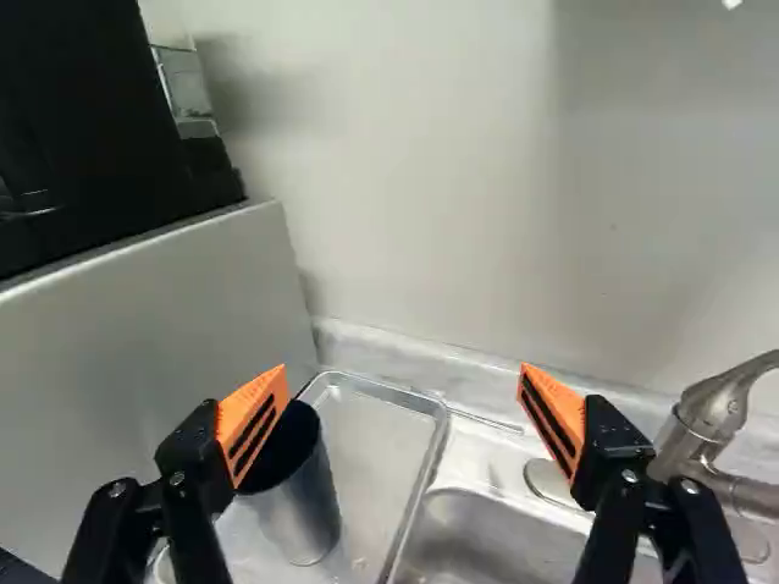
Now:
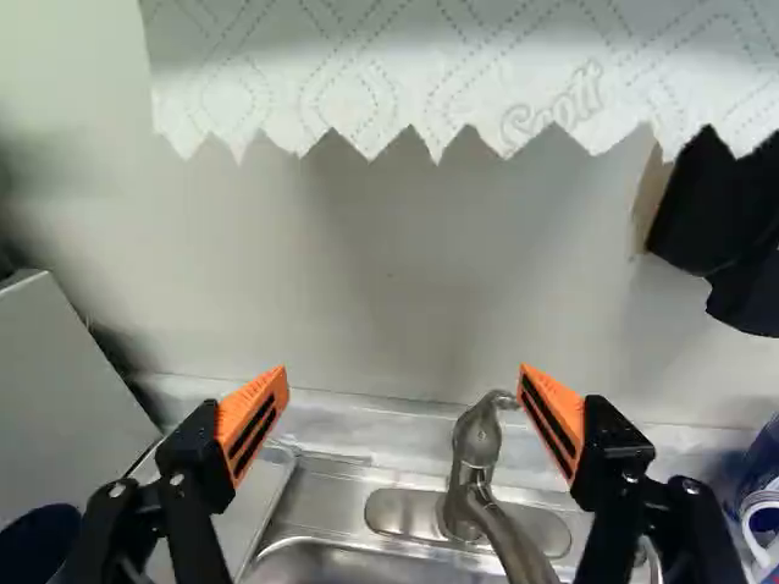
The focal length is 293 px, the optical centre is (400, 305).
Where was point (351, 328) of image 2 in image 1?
[538, 286]
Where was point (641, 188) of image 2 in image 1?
out of view
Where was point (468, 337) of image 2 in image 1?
[680, 308]
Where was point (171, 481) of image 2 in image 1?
on the gripper
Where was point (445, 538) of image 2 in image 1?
hidden
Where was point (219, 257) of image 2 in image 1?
[421, 204]
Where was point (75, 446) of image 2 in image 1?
[273, 364]
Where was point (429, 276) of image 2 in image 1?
[657, 233]
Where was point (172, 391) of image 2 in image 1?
[334, 334]
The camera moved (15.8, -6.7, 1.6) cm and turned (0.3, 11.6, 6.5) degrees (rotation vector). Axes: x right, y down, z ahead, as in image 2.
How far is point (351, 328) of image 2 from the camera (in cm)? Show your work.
Match in image 1: (538, 286)
Lens distortion: small
Without the rotation = (538, 286) rotated by (-0.3, -11.6, -6.5) degrees = (468, 278)
Shift in x = 468 − 351 = 117 px
Pixels from centre = 468 − 400 = 68 px
Depth = (focal length × move right − pixels from centre × move ahead) ÷ shift = (293 × 15.8 − 68 × 1.6) ÷ 117 = (4629.4 − 108.8) ÷ 117 = 4520.6 ÷ 117 = 38.6 cm
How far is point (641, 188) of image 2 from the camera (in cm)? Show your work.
Match in image 1: out of view, so can't triangulate
Depth by eye ≈ 25.5 cm
